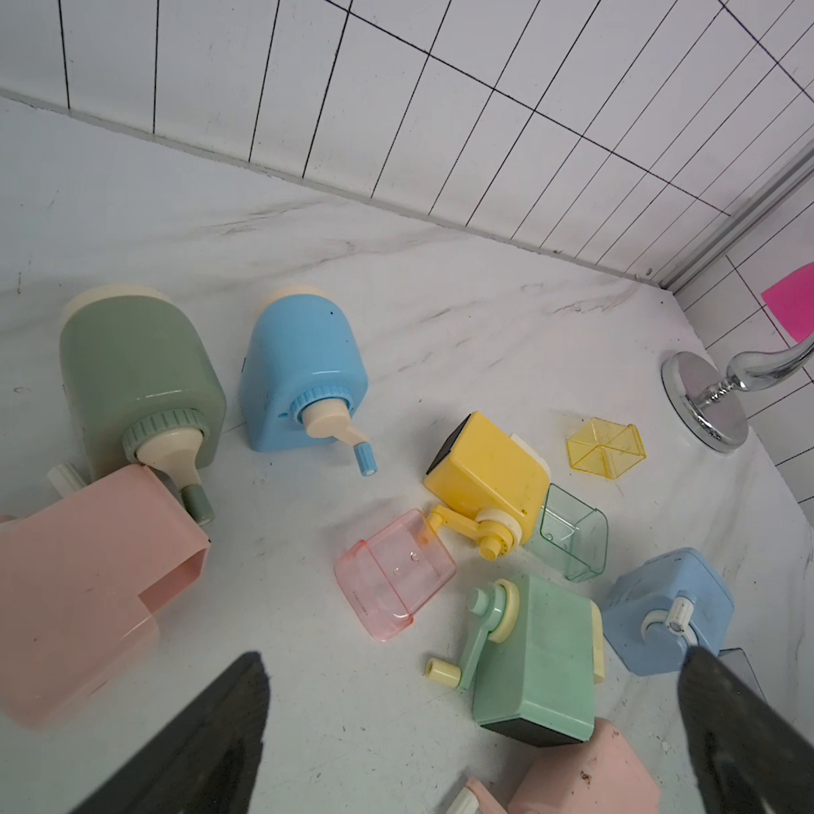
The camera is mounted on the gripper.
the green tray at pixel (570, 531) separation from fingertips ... 31.1 cm.
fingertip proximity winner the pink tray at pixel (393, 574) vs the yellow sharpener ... The pink tray.
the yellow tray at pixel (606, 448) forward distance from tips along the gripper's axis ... 30.1 cm.
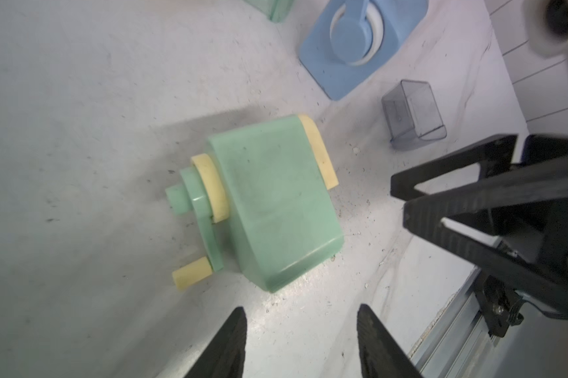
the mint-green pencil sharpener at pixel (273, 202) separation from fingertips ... 4.6 cm.
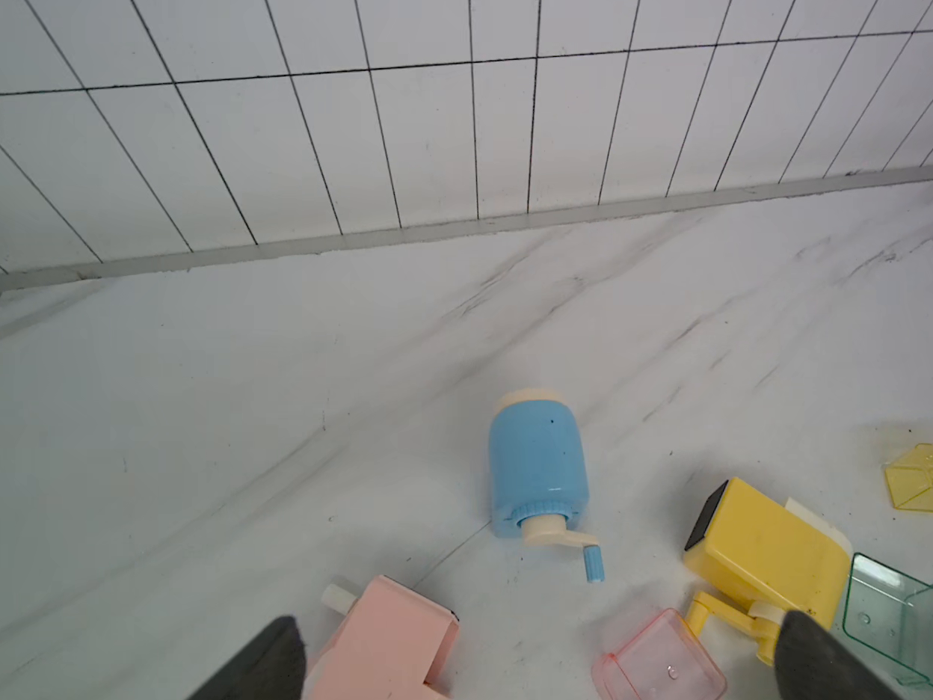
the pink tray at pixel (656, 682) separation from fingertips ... 22.6 cm.
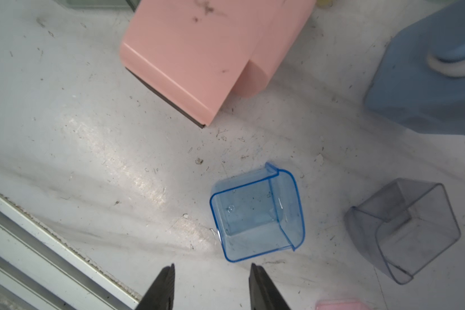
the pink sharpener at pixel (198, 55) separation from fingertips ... 9.7 cm.
